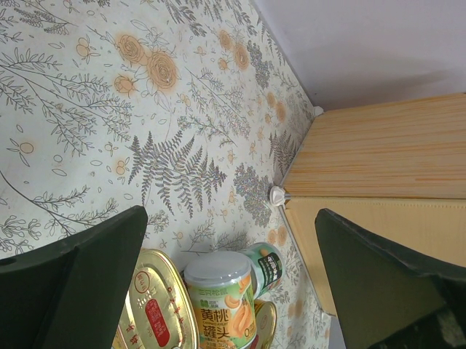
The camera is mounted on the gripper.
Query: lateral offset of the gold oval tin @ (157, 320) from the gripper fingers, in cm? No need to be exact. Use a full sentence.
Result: The left/right displacement of the gold oval tin @ (157, 320) relative to the tool tip is 7 cm left.
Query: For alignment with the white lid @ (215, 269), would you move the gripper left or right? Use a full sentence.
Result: With the gripper as reference, the white lid @ (215, 269) sits to the left.
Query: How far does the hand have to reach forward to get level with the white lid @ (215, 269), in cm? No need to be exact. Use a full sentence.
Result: The remaining forward travel before the fingers are even with the white lid @ (215, 269) is 4 cm.
